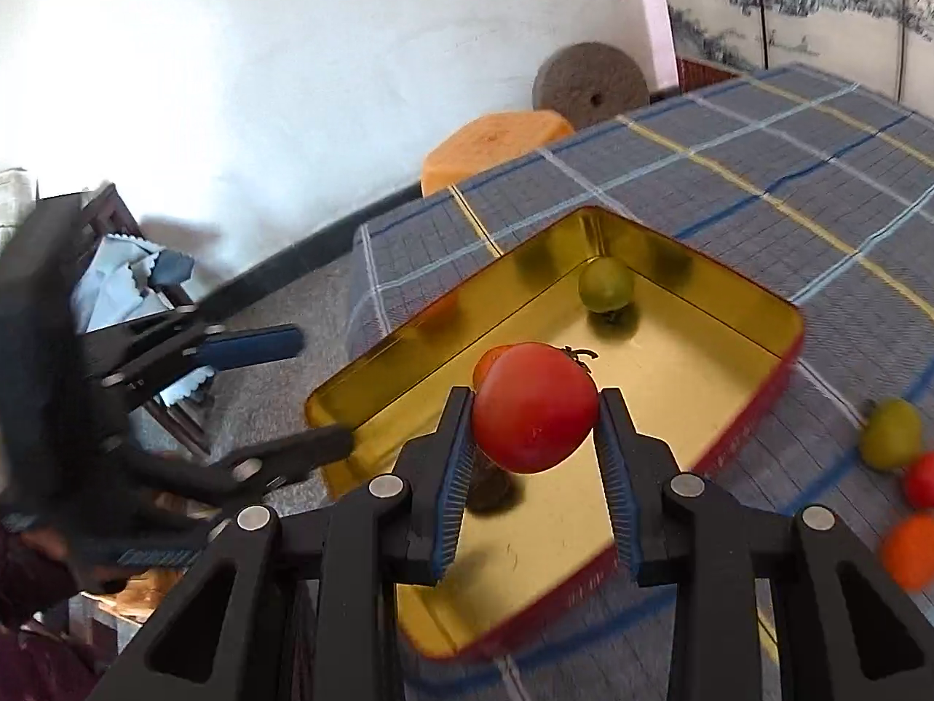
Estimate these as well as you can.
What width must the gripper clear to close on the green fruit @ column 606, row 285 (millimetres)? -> 35 millimetres
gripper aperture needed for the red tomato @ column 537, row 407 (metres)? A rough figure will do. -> 0.03 metres
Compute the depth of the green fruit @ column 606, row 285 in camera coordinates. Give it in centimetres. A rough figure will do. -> 28 centimetres
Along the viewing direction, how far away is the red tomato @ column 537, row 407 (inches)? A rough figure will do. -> 4 inches
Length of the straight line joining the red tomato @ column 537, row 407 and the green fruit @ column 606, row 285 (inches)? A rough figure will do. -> 7 inches
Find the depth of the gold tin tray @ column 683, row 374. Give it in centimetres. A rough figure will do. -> 25 centimetres
